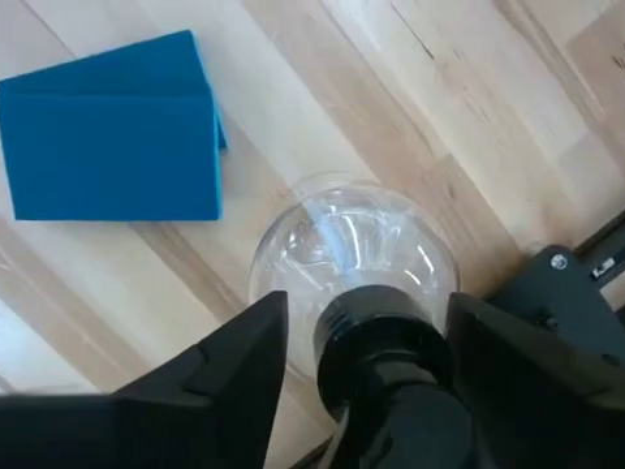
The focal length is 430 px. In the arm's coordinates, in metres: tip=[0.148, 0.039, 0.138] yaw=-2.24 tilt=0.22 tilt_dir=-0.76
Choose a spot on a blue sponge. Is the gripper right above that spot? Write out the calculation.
Blue sponge: pixel (112, 134)
Where the gripper would land: (368, 307)
Gap right in the picture ≈ -0.119 m
Gap up in the picture ≈ 0.054 m
Picture right, in the arm's axes = (cos(yaw), sin(yaw)) = (cos(-2.24), sin(-2.24)) = (-0.620, -0.784)
Picture up, in the arm's axes = (-sin(yaw), cos(yaw)) = (0.784, -0.620)
Move = gap right · picture right + gap up · picture up = -0.119 · (-0.620, -0.784) + 0.054 · (0.784, -0.620) = (0.116, 0.060) m
Target = tip + move = (0.148, 0.039) + (0.116, 0.060) = (0.264, 0.099) m
Length of the move = √(0.116² + 0.060²) = 0.131 m
Lined up (within 0.02 m)? 0.131 ≥ 0.02, so no
